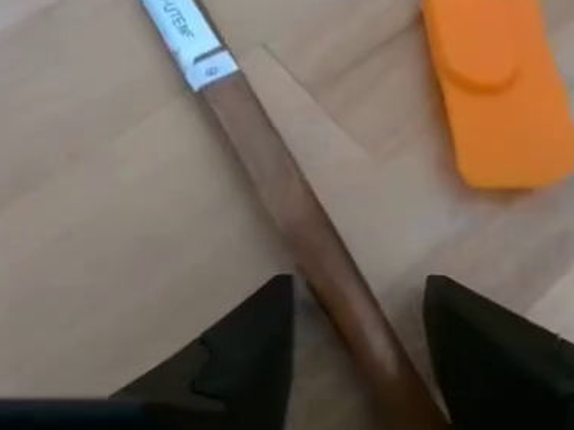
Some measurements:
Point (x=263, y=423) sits 7.3 centimetres from the camera.
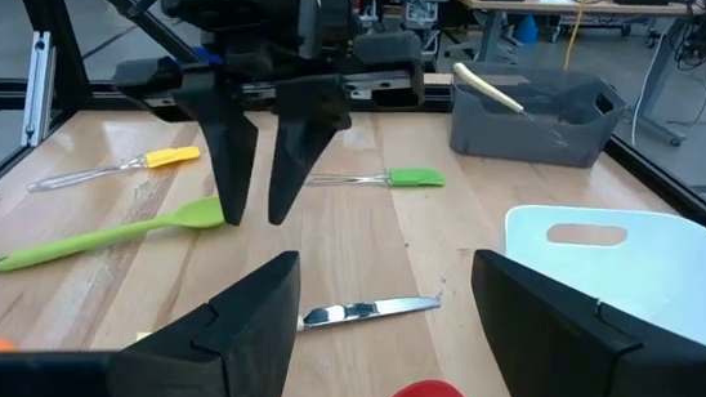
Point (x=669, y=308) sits 29.9 centimetres from the camera.
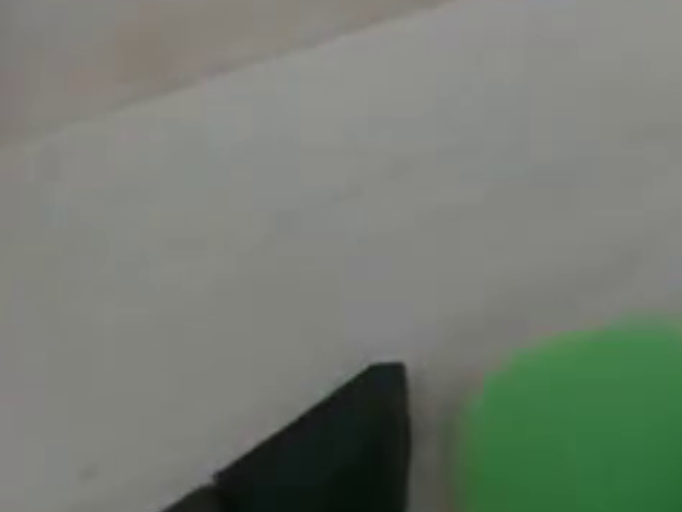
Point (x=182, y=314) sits 10.1 centimetres from the camera.
